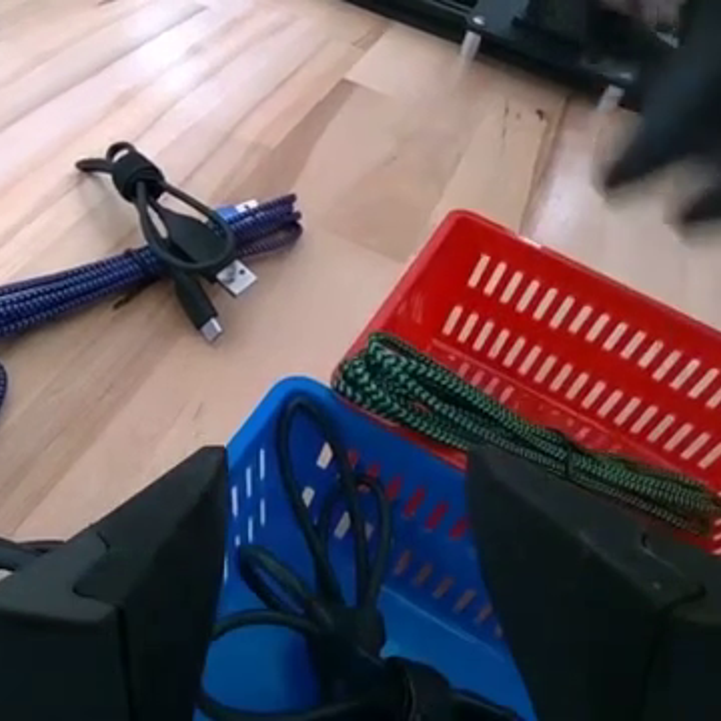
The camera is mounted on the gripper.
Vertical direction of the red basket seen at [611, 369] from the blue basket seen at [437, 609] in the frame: up
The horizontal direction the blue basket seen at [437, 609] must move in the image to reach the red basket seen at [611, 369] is right.
